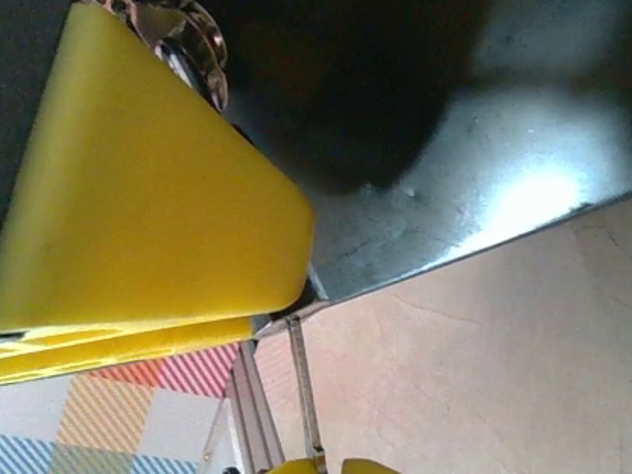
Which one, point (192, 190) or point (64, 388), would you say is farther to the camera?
point (64, 388)

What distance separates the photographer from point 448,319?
0.28m

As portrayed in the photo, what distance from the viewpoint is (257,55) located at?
101mm

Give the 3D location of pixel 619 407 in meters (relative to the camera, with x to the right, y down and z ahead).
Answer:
(0.092, 0.052, 0.177)

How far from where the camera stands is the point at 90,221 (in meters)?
0.06

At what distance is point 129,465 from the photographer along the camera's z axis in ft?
2.16

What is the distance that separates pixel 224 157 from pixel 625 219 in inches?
6.64

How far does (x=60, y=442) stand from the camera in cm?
63.3

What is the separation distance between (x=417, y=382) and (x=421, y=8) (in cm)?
23.8

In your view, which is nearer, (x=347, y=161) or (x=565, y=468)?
(x=347, y=161)

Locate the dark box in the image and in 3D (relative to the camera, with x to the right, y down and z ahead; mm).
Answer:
(526, 70), at (25, -20, 72)

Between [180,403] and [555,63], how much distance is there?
0.65 m

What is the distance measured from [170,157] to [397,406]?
260mm

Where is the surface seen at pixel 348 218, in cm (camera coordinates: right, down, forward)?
(0.6, -0.3, 10.8)

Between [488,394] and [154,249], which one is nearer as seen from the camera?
[154,249]

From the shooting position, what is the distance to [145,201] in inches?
2.47

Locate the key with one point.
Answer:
[309,397]

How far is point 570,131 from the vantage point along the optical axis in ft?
0.23

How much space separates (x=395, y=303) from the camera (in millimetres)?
334
